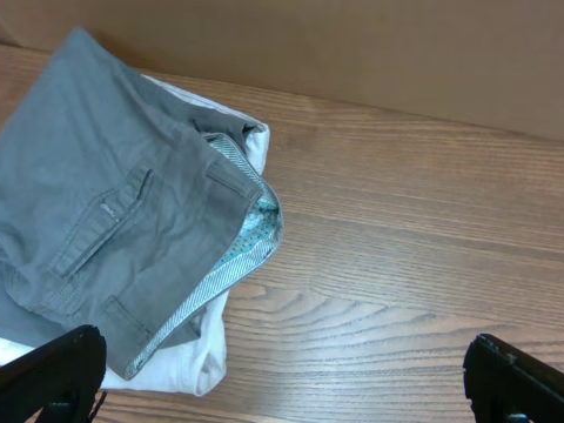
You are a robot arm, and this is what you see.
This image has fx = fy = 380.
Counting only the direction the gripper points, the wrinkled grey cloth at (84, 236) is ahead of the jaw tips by 20 centimetres.
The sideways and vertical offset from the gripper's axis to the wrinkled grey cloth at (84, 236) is 17 centimetres to the left and 8 centimetres down.
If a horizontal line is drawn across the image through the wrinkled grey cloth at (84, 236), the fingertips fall below it.
